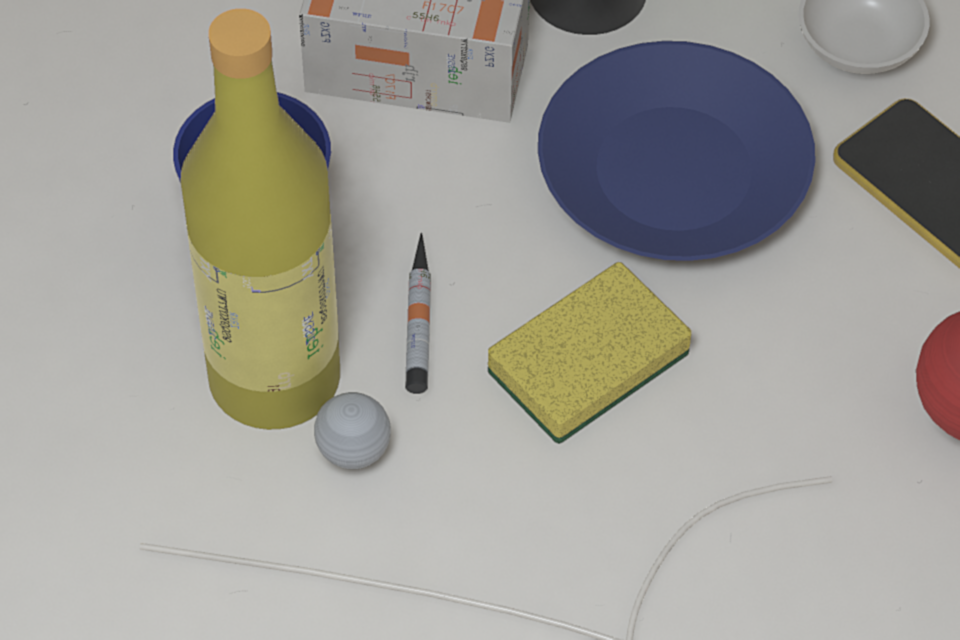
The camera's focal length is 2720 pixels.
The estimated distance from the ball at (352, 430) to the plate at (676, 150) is 0.3 meters.
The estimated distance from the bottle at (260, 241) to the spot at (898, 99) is 0.5 meters.
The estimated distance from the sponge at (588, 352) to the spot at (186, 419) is 0.2 meters.
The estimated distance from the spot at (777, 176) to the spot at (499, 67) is 0.2 meters.
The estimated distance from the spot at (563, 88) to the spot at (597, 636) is 0.4 meters.
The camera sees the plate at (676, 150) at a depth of 1.6 meters.
